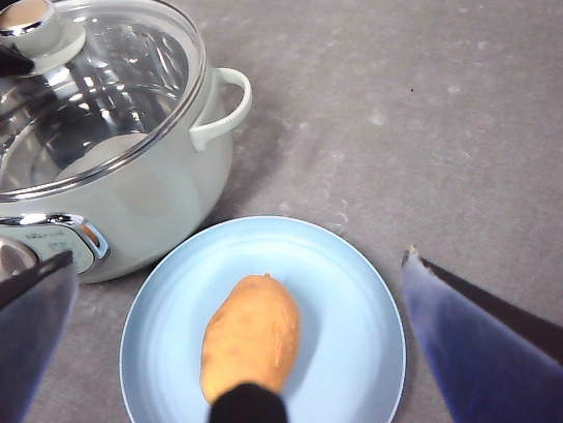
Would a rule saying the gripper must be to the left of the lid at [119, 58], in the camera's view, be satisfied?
no
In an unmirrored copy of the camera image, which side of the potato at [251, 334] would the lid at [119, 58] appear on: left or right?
left
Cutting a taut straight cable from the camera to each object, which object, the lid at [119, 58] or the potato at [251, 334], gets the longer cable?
the lid
